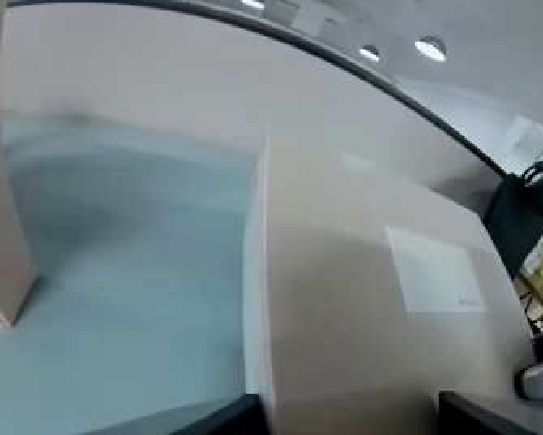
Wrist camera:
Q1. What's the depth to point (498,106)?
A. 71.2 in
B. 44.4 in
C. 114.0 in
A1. C.

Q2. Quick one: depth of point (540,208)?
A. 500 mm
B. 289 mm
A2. A.

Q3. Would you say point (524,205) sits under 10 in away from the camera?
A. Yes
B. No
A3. B.

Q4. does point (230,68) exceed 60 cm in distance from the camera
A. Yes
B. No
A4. B.

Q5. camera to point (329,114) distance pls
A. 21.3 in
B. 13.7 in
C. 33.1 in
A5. A.

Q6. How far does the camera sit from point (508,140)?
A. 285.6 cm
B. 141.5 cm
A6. A.

